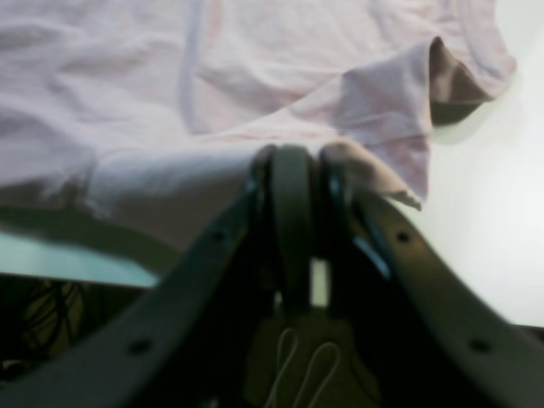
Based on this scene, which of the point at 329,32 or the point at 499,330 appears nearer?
the point at 499,330

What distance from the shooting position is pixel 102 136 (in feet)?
0.830

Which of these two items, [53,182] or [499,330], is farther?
[53,182]

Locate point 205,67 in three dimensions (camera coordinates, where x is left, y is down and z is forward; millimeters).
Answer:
(42, -89, 270)

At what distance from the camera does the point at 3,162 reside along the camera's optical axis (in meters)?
0.253

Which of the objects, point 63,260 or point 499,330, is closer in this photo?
point 499,330

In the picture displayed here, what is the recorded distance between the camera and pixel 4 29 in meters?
0.281

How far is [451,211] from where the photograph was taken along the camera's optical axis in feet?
0.788

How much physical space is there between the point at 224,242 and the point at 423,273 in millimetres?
40

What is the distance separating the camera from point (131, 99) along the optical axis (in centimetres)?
26.8

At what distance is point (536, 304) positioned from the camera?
0.715 feet

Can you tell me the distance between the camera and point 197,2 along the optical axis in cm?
29.3

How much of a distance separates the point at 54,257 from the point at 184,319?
0.682ft

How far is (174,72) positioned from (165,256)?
4.78 inches

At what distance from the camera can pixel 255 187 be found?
101 mm

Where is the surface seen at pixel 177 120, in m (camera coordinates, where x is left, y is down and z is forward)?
(0.058, -0.052, 0.261)

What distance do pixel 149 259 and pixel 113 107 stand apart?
0.100 m
